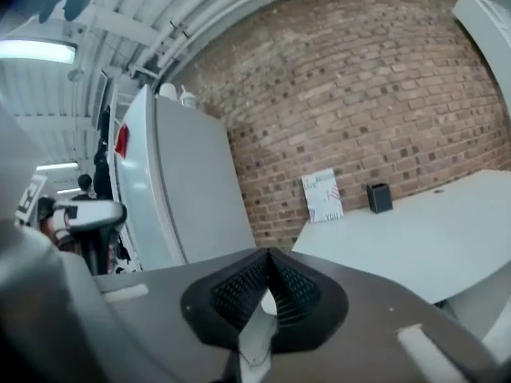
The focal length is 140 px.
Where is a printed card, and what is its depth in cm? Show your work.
Location: (322, 196)
Endpoints: (306, 199), (338, 192)
Size in the image = √((338 - 306)² + (199 - 192)²) = 33 px
True size ≈ 16.8 cm
Distance = focal length × true size / size in the image = 140 × 16.8 / 33 = 71.3 cm
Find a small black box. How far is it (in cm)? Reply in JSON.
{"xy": [379, 197], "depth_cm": 51.0}
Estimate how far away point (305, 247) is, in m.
0.478
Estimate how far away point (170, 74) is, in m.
1.181
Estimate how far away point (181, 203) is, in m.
0.473
